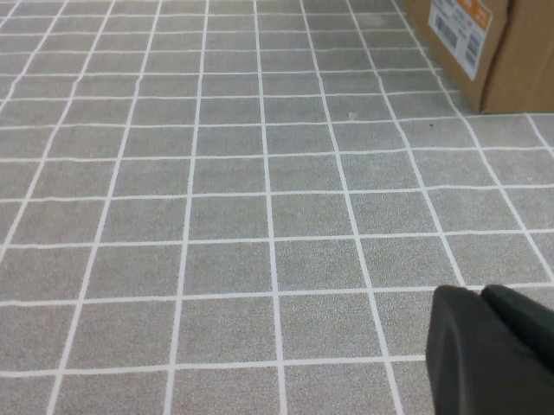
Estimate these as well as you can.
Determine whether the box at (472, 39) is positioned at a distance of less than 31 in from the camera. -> yep
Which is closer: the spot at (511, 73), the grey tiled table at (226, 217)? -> Closer: the grey tiled table at (226, 217)
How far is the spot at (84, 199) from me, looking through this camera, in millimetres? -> The spot at (84, 199) sits about 329 mm away.
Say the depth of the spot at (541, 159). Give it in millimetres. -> That's 358 mm.
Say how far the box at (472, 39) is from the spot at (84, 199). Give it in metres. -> 0.300 m
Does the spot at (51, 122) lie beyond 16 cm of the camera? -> yep
